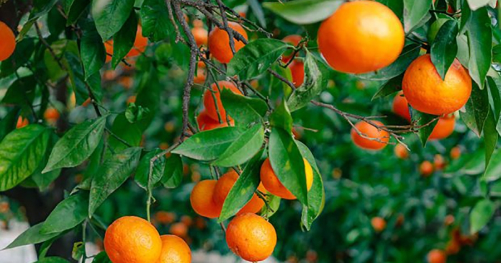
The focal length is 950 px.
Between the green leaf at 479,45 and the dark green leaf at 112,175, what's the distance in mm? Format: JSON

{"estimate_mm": 417}

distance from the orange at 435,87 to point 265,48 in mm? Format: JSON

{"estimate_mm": 180}

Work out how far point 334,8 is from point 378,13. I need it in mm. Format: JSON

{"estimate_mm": 39}

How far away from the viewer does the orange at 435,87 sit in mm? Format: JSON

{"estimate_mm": 909}

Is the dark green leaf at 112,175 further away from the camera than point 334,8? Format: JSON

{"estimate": true}

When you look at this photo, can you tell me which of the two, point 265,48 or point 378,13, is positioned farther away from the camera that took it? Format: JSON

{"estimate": "point 265,48"}

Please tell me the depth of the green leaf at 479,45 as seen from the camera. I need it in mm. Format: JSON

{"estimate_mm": 901}

